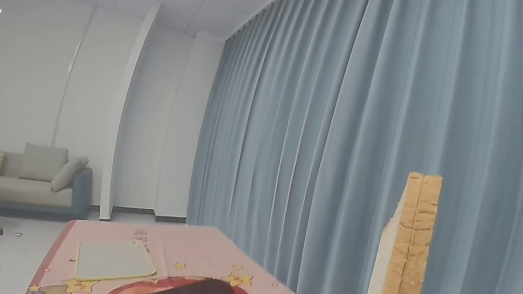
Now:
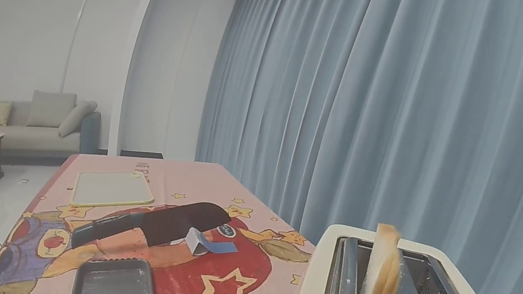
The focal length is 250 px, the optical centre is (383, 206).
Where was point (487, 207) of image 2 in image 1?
[478, 251]
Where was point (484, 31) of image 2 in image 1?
[458, 82]
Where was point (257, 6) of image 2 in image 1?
[242, 64]
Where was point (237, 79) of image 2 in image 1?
[225, 136]
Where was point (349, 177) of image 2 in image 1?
[343, 232]
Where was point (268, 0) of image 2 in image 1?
[251, 58]
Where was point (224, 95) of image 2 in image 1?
[213, 152]
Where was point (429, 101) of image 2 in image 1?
[412, 154]
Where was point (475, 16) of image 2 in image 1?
[448, 68]
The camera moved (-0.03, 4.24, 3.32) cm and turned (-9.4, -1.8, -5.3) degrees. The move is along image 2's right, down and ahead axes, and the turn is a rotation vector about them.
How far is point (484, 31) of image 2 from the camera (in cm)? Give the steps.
Match in image 1: (458, 82)
Lens distortion: too large to triangulate
Depth by eye: about 68.0 cm
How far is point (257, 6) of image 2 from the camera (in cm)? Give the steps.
Match in image 1: (242, 64)
Lens distortion: too large to triangulate
Depth by eye: about 195.9 cm
